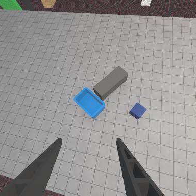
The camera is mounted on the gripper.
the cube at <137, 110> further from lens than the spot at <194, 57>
nope

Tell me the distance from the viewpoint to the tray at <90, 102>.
approximately 44.8 cm

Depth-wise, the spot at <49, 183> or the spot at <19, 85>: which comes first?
the spot at <49, 183>

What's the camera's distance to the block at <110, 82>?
approximately 40.7 cm

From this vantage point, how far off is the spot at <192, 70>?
approximately 45.0 cm

